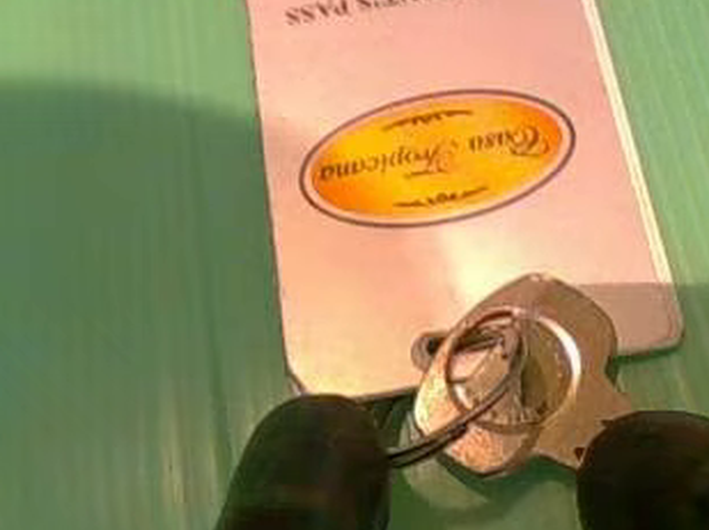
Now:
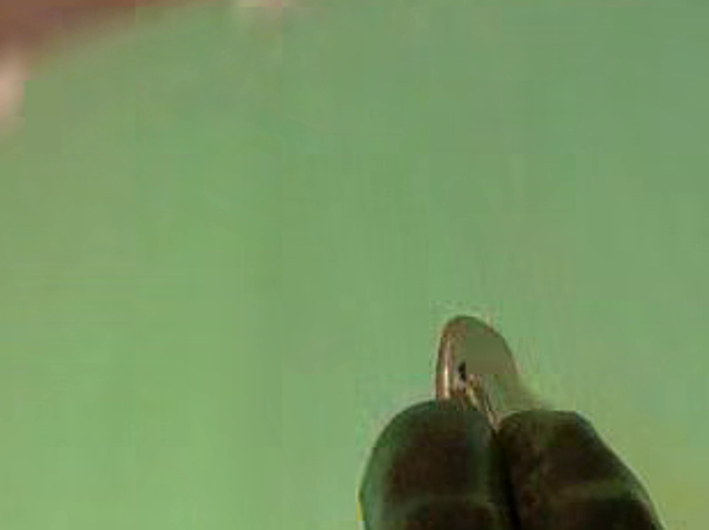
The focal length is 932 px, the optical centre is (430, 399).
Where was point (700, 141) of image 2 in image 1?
out of view
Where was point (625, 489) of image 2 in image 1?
on the gripper
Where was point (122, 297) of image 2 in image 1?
out of view
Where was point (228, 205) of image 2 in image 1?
out of view
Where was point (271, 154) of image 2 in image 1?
out of view
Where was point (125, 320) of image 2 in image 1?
out of view
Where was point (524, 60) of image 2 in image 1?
out of view
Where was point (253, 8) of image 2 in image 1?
out of view
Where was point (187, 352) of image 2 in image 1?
out of view
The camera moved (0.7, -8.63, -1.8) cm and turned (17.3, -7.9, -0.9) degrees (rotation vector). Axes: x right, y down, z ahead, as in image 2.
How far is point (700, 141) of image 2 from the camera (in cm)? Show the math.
Same point in image 1: out of view, so can't triangulate
Depth: about 24.7 cm
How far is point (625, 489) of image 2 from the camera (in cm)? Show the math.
Same point in image 1: it moves with the camera, so can't triangulate
Depth: about 7.4 cm
